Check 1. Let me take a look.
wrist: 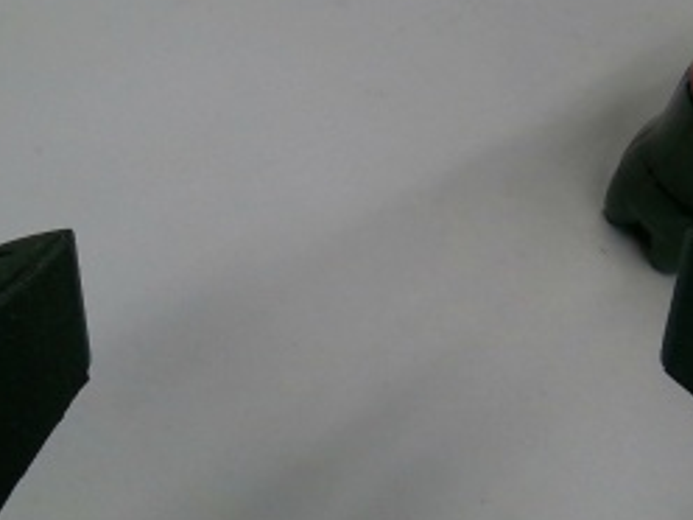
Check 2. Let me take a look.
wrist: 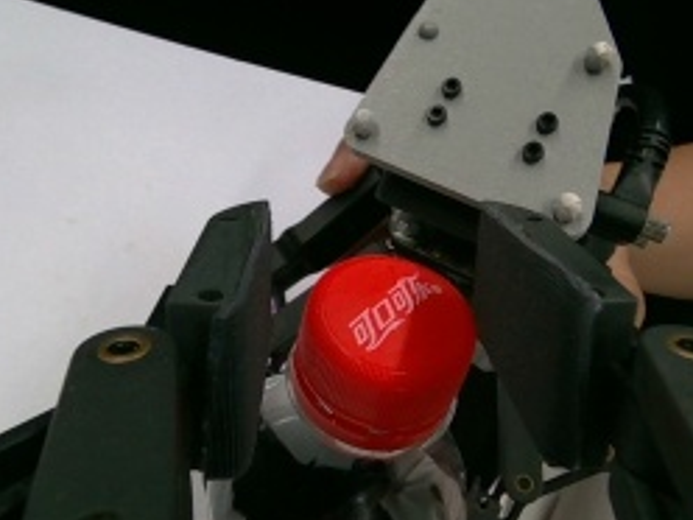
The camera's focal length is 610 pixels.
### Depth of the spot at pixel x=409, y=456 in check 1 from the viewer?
18.8 centimetres or so.

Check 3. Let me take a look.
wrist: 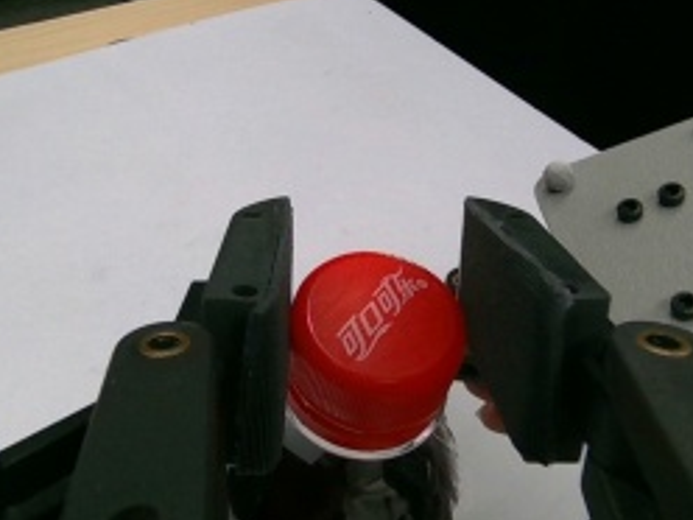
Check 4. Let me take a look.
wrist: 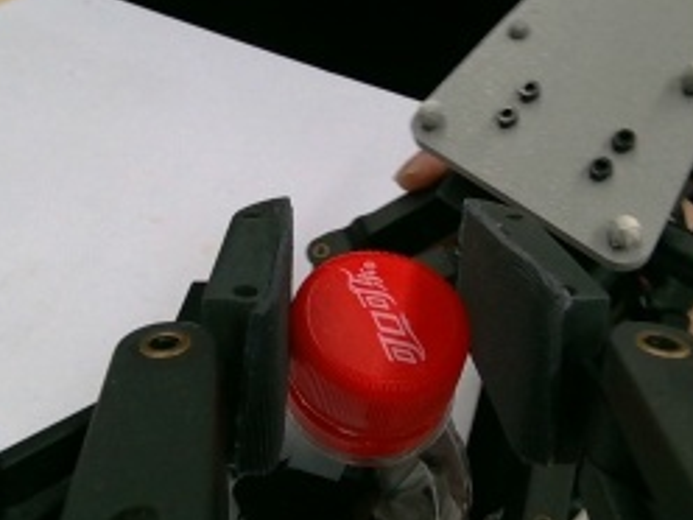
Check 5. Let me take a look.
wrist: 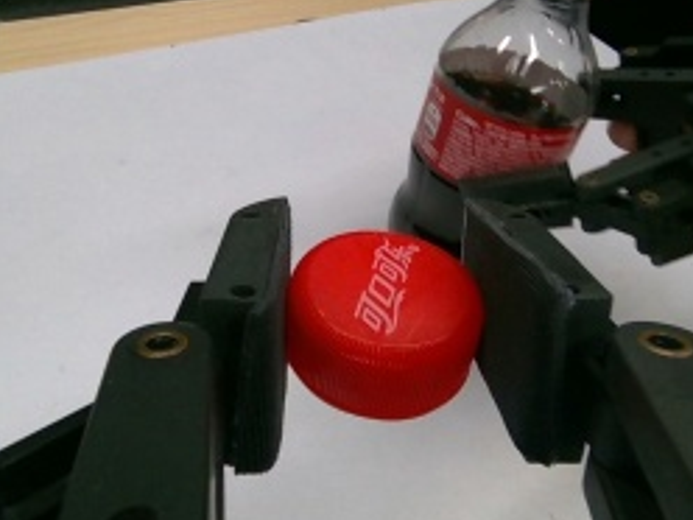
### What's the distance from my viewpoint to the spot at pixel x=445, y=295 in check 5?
Roughly 10.0 centimetres.

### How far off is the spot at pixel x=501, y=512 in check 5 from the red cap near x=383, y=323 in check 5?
Around 20.1 centimetres, point to point.

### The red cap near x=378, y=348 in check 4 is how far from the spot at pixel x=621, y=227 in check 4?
Best guess: 5.5 centimetres.

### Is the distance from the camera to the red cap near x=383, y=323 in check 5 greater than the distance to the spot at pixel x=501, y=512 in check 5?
no

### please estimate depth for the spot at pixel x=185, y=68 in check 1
About 25.7 centimetres from the camera.

